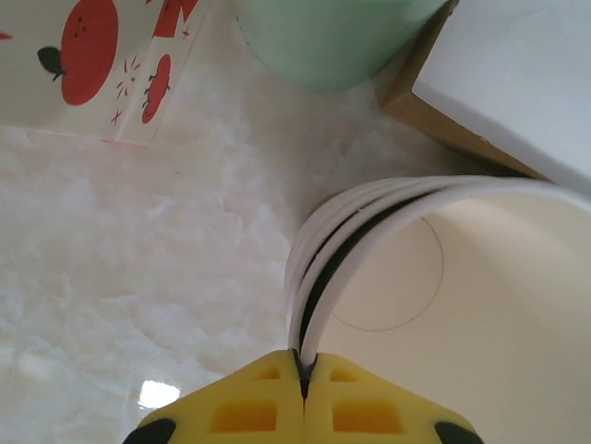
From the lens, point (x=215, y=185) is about 25.5 cm away.
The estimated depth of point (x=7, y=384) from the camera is 26.5 cm.
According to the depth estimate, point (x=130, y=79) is 18.3 cm from the camera.
